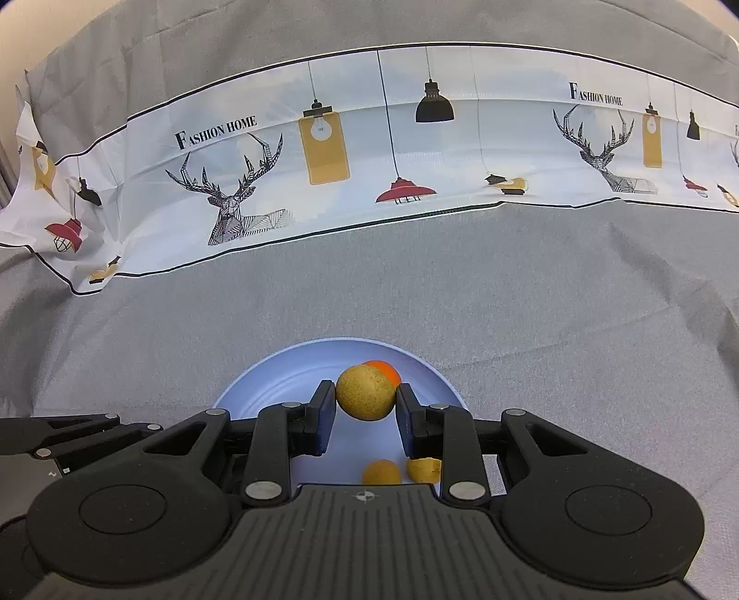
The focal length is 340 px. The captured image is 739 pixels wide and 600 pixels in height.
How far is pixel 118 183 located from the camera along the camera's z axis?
445 millimetres

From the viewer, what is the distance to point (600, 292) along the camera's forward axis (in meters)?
0.303

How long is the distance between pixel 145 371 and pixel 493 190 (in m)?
0.476

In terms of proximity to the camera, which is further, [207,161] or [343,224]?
[207,161]

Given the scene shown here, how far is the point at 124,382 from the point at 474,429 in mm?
361

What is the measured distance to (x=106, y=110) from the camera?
372 millimetres

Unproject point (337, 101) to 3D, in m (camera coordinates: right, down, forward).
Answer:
(-0.042, -0.303, 0.436)

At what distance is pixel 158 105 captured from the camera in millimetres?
387

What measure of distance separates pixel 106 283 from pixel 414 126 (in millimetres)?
524

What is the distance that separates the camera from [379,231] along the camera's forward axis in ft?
1.334

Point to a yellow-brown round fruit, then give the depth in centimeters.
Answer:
(365, 393), 13.6 centimeters

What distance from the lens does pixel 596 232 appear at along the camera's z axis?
35.8cm

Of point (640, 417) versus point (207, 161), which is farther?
point (207, 161)

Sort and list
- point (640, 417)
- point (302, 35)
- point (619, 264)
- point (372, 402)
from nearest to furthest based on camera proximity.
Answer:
point (372, 402)
point (640, 417)
point (619, 264)
point (302, 35)

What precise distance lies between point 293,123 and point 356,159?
11.2cm

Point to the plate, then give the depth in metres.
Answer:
[277,393], 0.270 metres

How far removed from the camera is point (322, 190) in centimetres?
48.3

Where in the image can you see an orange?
(386, 369)

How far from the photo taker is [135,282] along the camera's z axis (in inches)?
15.82

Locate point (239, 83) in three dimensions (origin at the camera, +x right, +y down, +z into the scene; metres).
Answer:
(-0.185, -0.331, 0.400)
